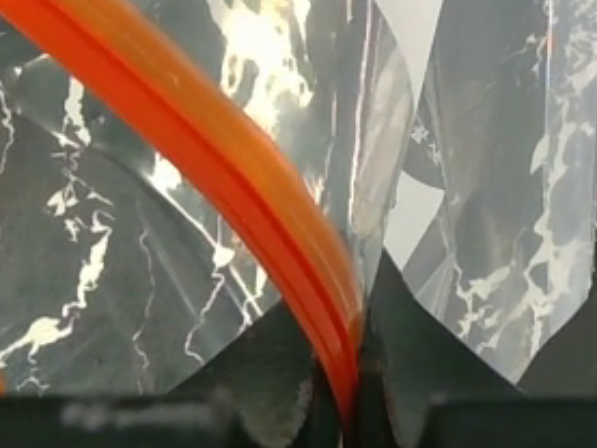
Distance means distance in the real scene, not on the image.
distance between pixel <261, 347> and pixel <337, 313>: 1.1 cm
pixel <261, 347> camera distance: 9.6 cm
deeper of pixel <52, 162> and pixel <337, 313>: pixel <52, 162>
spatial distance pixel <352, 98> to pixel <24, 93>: 9.8 cm
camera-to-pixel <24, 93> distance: 22.5 cm
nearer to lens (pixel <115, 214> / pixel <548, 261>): pixel <115, 214>
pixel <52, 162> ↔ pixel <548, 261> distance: 19.7 cm
